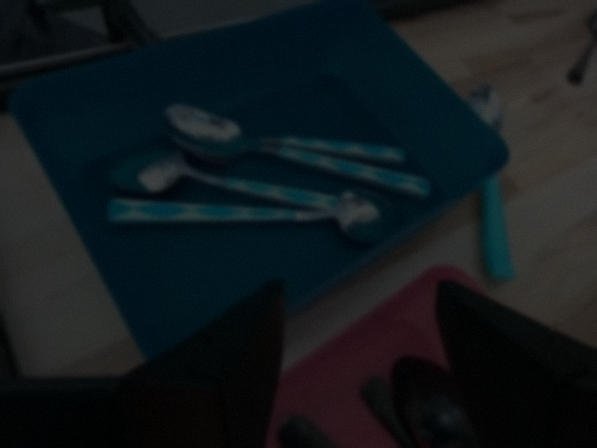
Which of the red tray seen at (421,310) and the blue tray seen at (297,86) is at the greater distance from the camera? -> the blue tray
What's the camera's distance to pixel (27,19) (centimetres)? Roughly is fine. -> approximately 71 centimetres
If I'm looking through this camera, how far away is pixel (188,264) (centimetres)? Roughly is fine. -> approximately 27 centimetres
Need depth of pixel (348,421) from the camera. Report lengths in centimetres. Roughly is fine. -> approximately 23 centimetres
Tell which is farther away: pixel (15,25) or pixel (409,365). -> pixel (15,25)
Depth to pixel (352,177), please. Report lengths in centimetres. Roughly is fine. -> approximately 31 centimetres
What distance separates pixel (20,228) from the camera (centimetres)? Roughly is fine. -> approximately 26 centimetres
